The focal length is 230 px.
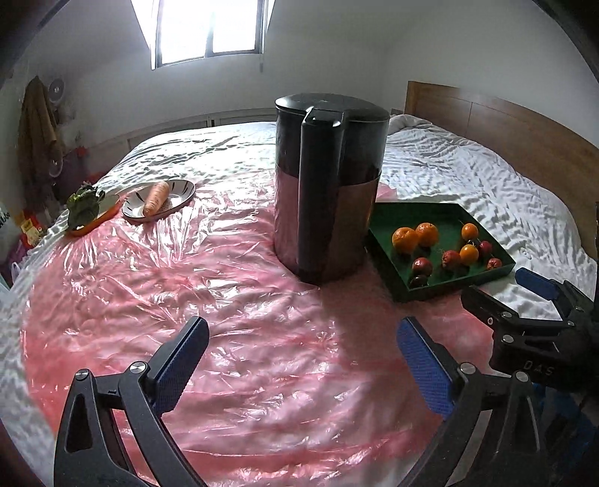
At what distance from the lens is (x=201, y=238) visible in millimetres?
350

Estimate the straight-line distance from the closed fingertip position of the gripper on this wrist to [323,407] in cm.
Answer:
10.1

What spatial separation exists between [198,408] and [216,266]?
19.8cm

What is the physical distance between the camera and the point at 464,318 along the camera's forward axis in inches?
9.26

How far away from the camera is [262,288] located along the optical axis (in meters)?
0.283

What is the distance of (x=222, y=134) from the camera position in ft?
3.359

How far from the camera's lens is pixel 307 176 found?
0.554ft

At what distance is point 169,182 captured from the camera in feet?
1.767

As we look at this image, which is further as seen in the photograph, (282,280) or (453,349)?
(282,280)

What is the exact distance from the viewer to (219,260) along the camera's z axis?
31.7 cm

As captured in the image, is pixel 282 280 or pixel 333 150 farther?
pixel 282 280

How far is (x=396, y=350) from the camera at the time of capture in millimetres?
210

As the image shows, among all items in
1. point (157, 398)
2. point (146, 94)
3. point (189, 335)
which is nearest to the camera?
point (157, 398)

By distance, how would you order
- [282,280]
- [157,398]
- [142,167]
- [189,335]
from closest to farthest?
[157,398]
[189,335]
[282,280]
[142,167]

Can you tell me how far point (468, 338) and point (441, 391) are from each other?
0.211 m

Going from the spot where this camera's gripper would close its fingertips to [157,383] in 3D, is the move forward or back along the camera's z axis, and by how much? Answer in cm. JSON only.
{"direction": "back", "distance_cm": 7.0}

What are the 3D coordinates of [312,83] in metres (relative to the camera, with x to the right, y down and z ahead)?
(0.101, -1.472, 1.604)

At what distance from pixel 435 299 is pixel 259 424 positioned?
264 mm

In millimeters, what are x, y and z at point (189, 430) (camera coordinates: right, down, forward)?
(-93, 147, 131)

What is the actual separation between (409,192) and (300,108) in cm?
45.7

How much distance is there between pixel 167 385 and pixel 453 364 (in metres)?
0.109

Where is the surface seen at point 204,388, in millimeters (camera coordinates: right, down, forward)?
(-87, 122, 168)

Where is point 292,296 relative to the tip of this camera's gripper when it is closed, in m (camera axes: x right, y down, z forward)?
(-0.011, 0.019, 0.148)

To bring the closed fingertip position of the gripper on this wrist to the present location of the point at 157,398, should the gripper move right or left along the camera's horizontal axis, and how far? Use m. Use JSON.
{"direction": "left", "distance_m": 0.051}

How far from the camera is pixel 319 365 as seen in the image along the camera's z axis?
0.198 m

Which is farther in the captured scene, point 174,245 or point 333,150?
point 174,245

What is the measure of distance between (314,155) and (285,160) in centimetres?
9.3
